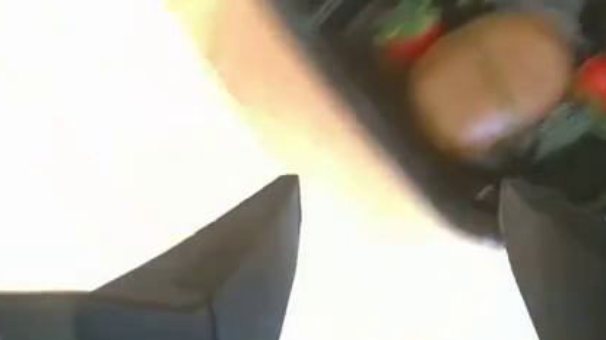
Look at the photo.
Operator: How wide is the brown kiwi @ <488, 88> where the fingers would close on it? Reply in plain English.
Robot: The real width of the brown kiwi @ <488, 88> is roughly 6.6cm.
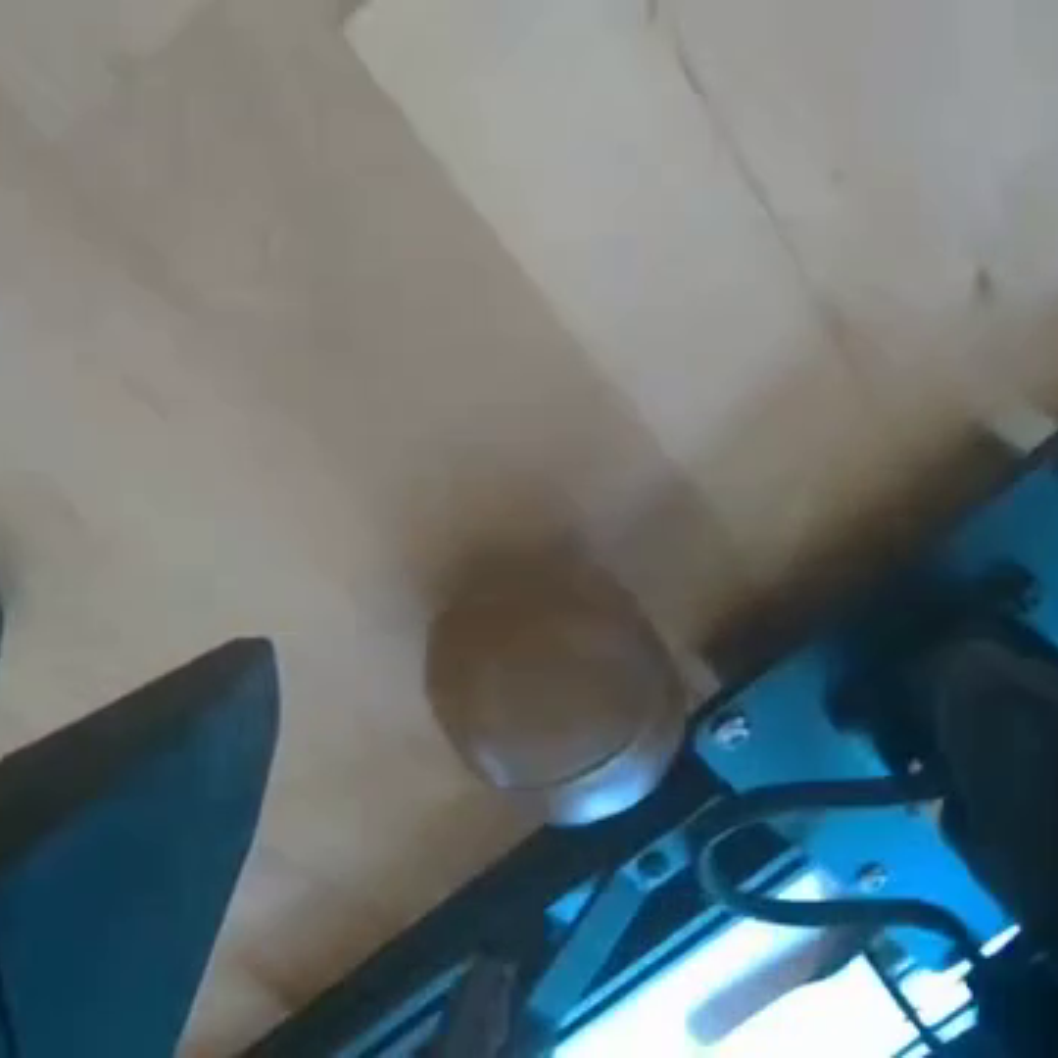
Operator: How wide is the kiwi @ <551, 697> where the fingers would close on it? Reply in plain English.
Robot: The real width of the kiwi @ <551, 697> is roughly 4.7cm.
